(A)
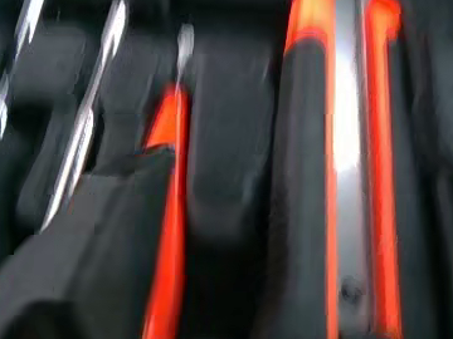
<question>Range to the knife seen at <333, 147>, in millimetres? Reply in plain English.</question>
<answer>The knife seen at <333, 147> appears at a camera distance of 108 millimetres.</answer>
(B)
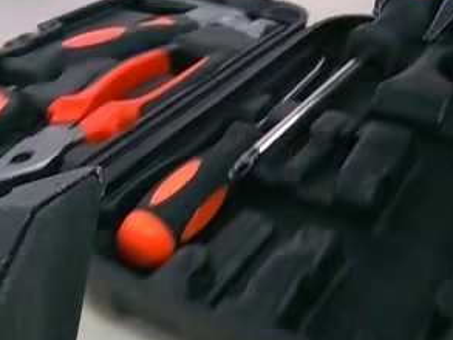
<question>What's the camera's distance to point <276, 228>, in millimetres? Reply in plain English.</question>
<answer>In this image, the depth of point <276, 228> is roughly 225 millimetres.</answer>
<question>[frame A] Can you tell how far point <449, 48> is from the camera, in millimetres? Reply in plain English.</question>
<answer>The depth at point <449, 48> is 115 millimetres.</answer>
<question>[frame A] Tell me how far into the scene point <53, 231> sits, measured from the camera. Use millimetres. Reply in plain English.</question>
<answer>Point <53, 231> lies at roughly 71 millimetres from the camera.</answer>
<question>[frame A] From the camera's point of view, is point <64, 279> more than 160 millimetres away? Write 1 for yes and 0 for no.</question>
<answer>0</answer>
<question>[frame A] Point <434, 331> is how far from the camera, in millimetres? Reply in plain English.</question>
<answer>The camera is separated from point <434, 331> by 97 millimetres.</answer>
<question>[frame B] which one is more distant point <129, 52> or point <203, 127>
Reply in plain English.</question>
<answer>From the camera's viewpoint, the farther of point <129, 52> and point <203, 127> is point <129, 52>.</answer>
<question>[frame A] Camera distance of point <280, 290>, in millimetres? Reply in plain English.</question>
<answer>In camera coordinates, point <280, 290> has a depth of 97 millimetres.</answer>
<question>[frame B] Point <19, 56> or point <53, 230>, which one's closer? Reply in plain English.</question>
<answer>Of point <53, 230> and point <19, 56>, the lower depth value goes to point <53, 230>.</answer>
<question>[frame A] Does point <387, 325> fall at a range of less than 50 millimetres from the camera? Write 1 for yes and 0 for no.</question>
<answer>0</answer>
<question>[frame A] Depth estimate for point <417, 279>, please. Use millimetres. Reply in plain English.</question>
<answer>From the lens, point <417, 279> is about 101 millimetres away.</answer>
